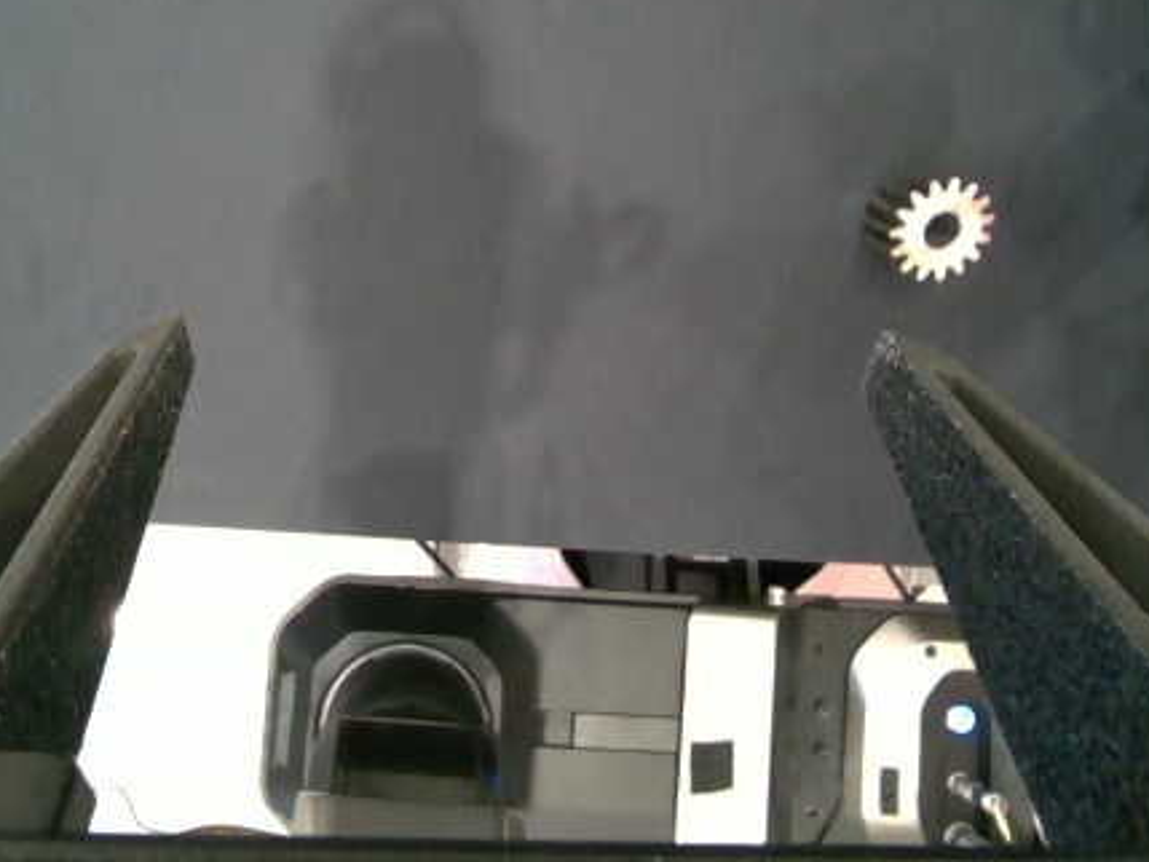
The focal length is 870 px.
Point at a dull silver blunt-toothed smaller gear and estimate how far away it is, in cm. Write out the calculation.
Location: (930, 220)
Endpoints: (924, 185), (939, 280)
Span in the image = √((939 − 924)² + (280 − 185)²) = 96 px
True span ≈ 4.0 cm
Depth = focal length × true span / span in the image = 870 × 4.0 / 96 = 36.2 cm
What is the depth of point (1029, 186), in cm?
36.7
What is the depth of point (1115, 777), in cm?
7.7
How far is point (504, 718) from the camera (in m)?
0.483
